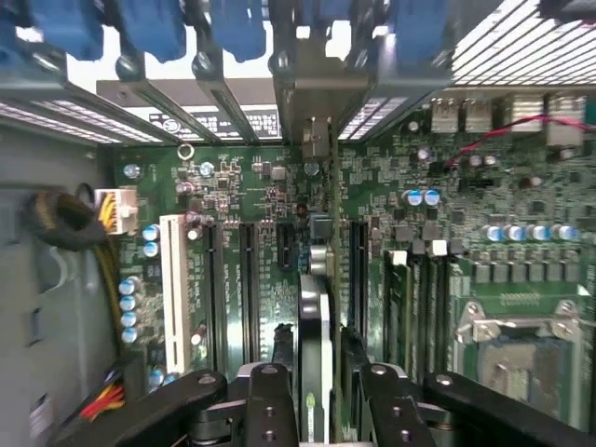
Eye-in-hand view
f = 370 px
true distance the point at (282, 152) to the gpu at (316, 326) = 109 mm
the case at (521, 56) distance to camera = 131 mm
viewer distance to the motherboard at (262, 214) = 205 mm
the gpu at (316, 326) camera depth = 126 mm
